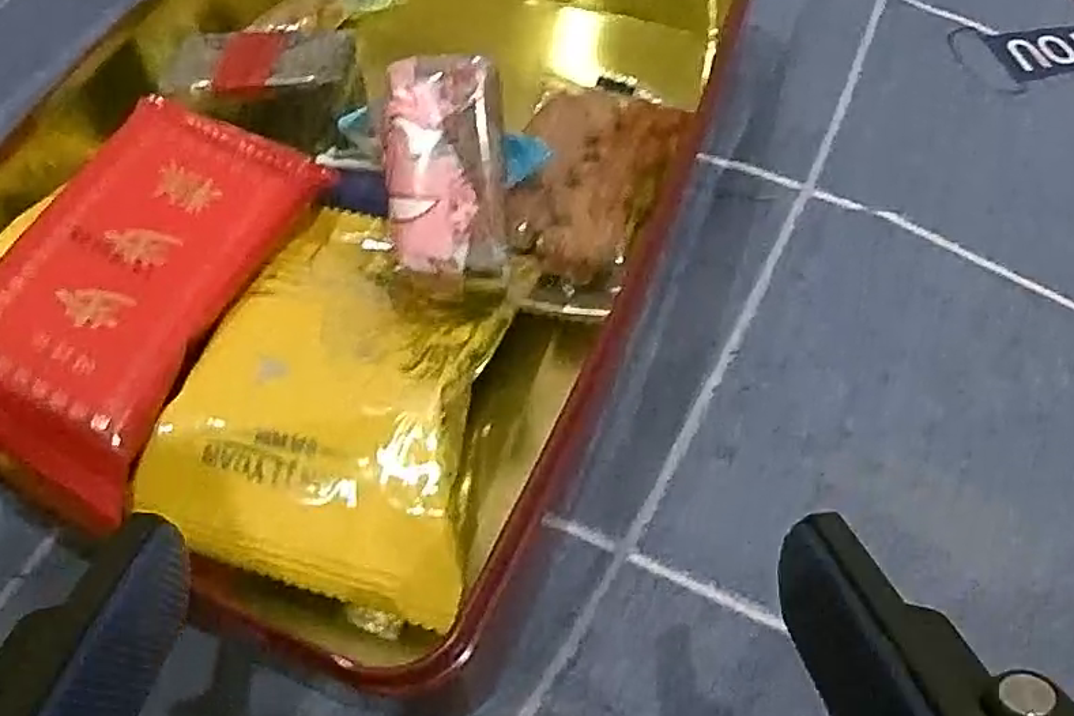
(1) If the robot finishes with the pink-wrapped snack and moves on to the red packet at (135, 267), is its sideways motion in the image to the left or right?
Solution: Left
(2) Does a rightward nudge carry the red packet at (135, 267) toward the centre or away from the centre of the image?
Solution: Toward the centre
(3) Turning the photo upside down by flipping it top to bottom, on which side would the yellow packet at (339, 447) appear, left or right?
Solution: Left
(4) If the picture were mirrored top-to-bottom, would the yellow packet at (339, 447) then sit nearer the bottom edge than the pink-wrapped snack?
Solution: No
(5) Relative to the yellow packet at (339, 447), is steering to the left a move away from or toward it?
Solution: Toward
